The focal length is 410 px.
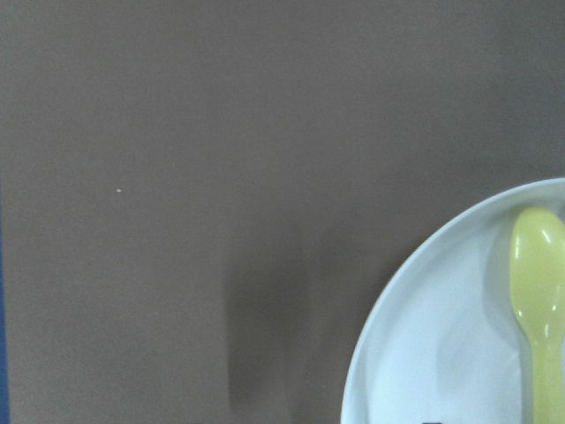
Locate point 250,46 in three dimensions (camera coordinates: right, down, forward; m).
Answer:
(-0.013, -0.068, 0.165)

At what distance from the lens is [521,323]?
0.579 feet

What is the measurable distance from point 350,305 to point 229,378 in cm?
5.8

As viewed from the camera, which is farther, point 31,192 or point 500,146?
point 500,146

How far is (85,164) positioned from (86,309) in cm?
5.7

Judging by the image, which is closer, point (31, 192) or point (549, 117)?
point (31, 192)

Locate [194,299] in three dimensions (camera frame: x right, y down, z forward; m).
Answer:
(-0.036, 0.035, 0.166)

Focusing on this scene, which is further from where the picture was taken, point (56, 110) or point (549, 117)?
point (549, 117)

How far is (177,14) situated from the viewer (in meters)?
0.162

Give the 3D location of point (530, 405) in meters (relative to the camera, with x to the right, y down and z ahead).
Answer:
(0.108, 0.084, 0.178)

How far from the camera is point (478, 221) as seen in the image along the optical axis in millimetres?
171

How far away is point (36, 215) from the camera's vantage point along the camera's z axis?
0.520ft

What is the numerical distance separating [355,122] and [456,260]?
0.239 ft

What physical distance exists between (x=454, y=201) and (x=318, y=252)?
63mm

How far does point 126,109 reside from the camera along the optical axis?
0.161m

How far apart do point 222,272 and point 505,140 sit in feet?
0.441

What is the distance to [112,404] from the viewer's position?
0.164 m

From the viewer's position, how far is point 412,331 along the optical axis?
17.4 centimetres

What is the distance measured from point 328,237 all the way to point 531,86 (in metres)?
0.112

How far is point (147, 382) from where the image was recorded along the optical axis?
0.165 meters

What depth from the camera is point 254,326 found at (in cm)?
16.9
